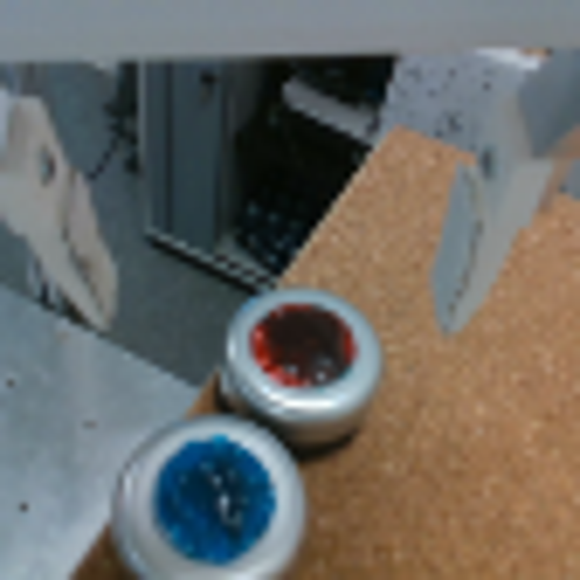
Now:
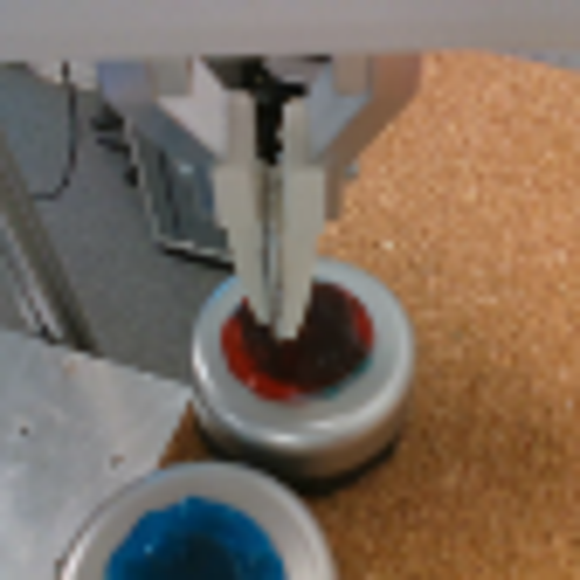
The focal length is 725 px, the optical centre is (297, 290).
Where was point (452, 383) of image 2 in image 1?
[401, 400]
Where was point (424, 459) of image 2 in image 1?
[372, 448]
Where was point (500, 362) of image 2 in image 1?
[438, 392]
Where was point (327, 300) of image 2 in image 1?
[326, 324]
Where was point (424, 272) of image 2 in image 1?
[397, 317]
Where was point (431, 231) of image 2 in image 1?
[407, 287]
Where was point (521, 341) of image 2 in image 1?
[456, 380]
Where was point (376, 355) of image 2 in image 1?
[354, 368]
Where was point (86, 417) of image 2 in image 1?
[69, 383]
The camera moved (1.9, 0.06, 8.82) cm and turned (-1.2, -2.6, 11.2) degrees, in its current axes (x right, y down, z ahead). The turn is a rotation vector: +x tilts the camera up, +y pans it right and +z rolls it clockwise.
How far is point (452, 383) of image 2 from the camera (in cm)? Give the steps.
Match in image 1: (401, 400)
Lens distortion: small
Without the rotation = (401, 400) rotated by (1.2, 2.6, -11.2) degrees = (452, 360)
Disparity in y = 360 - 383 = -23 px
Pixels from centre = 360 - 290 = 70 px
Depth = (focal length * move down - pixels from centre * move ahead) / disparity = (725 * 0.06 - 70 * 8.82) / (-23) = (43.5 - 617.4) / (-23) = -573.9 / (-23) = 25.0 cm
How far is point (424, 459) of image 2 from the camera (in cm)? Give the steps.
Match in image 1: (372, 448)
Lens distortion: small
Without the rotation = (372, 448) rotated by (1.2, 2.6, -11.2) degrees = (433, 412)
Disparity in y = 412 - 459 = -47 px
Pixels from centre = 412 - 290 = 122 px
Depth = (focal length * move down - pixels from centre * move ahead) / disparity = (725 * 0.06 - 122 * 8.82) / (-47) = (43.5 - 1076.04) / (-47) = -1032.54 / (-47) = 22.0 cm
